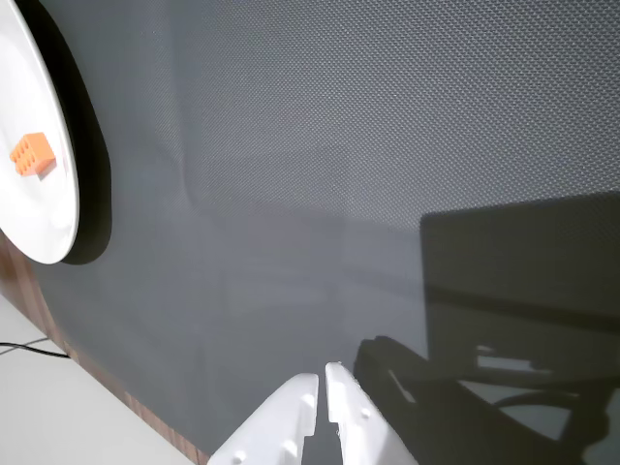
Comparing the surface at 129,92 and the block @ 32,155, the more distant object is the block @ 32,155.
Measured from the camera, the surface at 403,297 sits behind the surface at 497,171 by 3 centimetres.
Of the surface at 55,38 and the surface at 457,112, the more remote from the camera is the surface at 55,38.
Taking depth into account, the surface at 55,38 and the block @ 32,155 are 7 centimetres apart.
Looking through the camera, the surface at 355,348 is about 13 centimetres away.
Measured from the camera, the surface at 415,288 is 11 centimetres away.
